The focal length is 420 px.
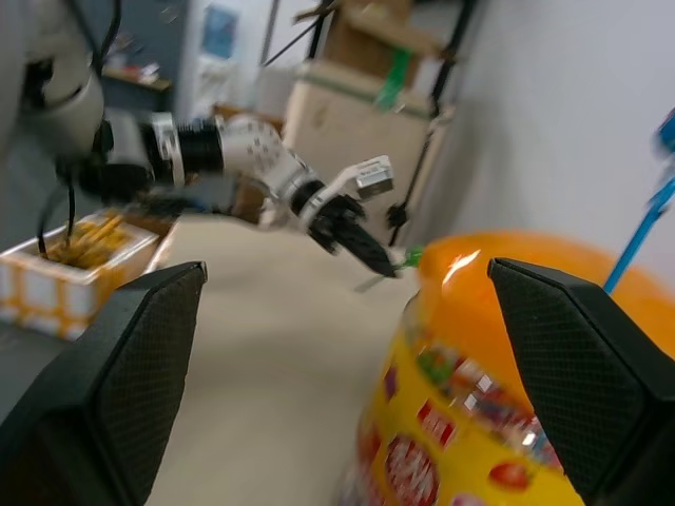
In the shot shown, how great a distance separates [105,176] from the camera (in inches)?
14.59

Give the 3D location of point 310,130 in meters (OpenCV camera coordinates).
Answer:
(-0.051, -0.292, 0.989)

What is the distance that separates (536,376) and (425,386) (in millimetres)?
114

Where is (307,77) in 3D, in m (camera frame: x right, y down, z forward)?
(-0.056, -0.401, 0.947)

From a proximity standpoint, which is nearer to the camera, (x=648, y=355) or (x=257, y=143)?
(x=648, y=355)

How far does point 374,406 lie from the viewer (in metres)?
0.23

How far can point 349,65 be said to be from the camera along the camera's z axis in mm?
963

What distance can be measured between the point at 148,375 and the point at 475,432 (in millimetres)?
142

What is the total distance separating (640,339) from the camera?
64mm

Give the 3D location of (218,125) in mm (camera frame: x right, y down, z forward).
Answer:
(-116, -131, 427)

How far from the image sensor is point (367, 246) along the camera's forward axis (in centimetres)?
41.8

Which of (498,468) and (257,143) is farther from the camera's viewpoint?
(257,143)

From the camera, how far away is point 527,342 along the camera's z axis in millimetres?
87

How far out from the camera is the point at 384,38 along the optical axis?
0.94 metres

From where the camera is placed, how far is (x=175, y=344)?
81mm

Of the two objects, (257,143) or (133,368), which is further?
(257,143)

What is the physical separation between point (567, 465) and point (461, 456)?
0.11 metres

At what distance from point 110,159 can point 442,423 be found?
346 mm

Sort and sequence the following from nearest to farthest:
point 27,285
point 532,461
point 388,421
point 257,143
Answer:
point 532,461 → point 388,421 → point 257,143 → point 27,285

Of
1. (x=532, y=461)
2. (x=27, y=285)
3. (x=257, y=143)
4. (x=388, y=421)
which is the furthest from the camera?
(x=27, y=285)

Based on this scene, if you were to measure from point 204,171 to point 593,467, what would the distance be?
418mm

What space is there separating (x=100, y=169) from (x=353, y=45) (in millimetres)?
752

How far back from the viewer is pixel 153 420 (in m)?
0.07
